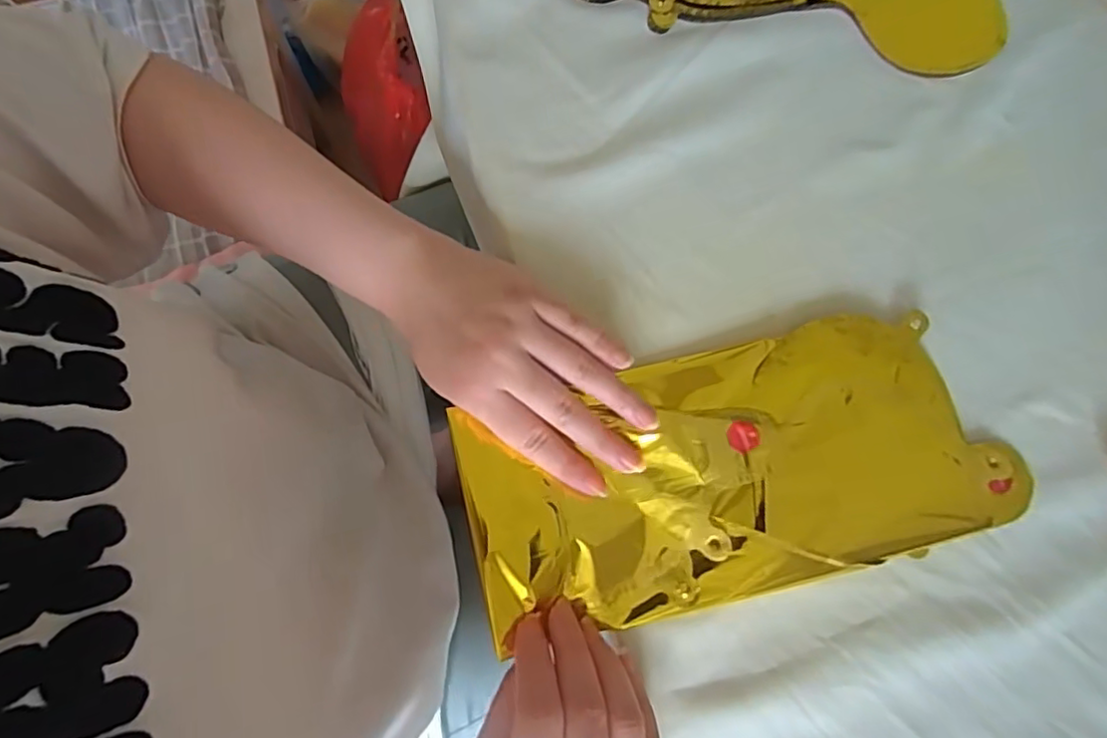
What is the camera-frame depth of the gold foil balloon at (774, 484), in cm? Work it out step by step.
Edges: (480, 590), (1017, 452)
Physical size across the view ≈ 28.8 cm
Size in pixels = √((1017 - 480)² + (590 - 452)²) = 554 px
Focal length ≈ 600 px
Distance from the camera = focal length × physical size / size in pixels = 600 × 28.8 / 554 = 31.2 cm
